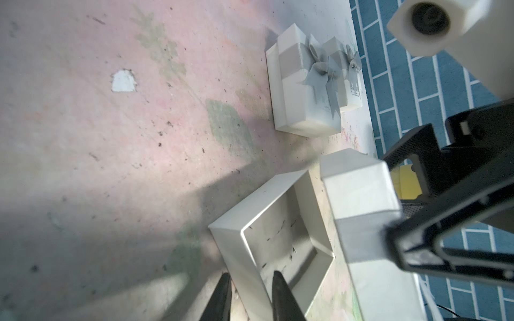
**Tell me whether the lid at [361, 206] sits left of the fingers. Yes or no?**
No

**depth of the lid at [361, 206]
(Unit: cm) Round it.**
7

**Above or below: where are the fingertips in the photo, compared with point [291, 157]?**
Below

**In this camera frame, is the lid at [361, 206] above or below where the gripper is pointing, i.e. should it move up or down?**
up

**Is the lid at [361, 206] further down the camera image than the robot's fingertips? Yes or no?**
No

